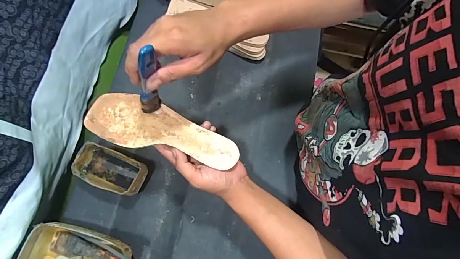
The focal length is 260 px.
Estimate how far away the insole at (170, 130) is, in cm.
40.8
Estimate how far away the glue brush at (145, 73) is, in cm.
33.7
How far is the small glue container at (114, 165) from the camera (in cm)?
53.8
